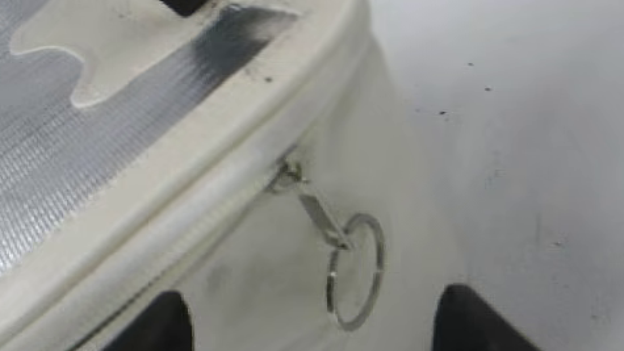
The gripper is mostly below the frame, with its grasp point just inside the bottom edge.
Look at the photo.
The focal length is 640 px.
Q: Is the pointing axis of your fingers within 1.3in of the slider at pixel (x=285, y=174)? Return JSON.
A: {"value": true}
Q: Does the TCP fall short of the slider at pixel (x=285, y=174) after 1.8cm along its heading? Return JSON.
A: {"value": true}
